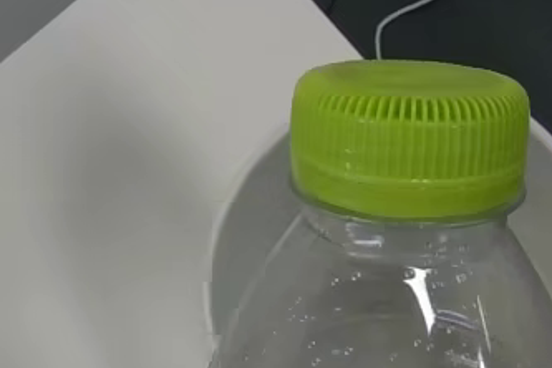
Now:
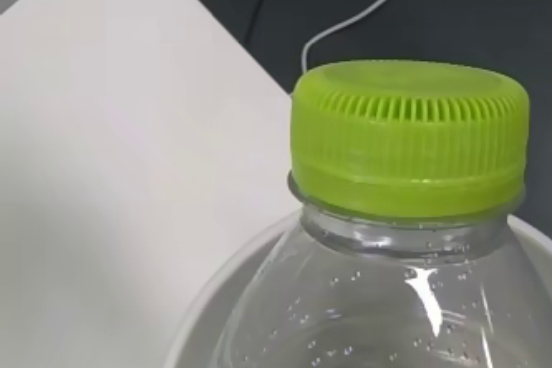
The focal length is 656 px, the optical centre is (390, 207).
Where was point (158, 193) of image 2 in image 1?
[230, 123]
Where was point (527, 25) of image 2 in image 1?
out of view
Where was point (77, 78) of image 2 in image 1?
[168, 25]
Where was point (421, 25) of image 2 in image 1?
[490, 7]
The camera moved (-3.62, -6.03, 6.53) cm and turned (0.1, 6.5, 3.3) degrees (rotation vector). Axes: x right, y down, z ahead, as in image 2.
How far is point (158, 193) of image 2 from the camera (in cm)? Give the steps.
Same point in image 1: (230, 123)
Lens distortion: small
With the camera's turn undone = (230, 123) rotated by (-0.1, -6.5, -3.3) degrees = (144, 133)
Parallax in y = 133 - 193 = -60 px
Pixels from centre = 133 - 207 = -74 px
Depth = (focal length * move down - pixels from centre * move ahead) / parallax = (656 * (-6.03) - (-74) * 6.53) / (-60) = (-3955.68 - (-483.22)) / (-60) = -3472.46 / (-60) = 57.9 cm
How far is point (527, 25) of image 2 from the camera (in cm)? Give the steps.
Same point in image 1: out of view, so can't triangulate
Depth by eye: about 138.0 cm
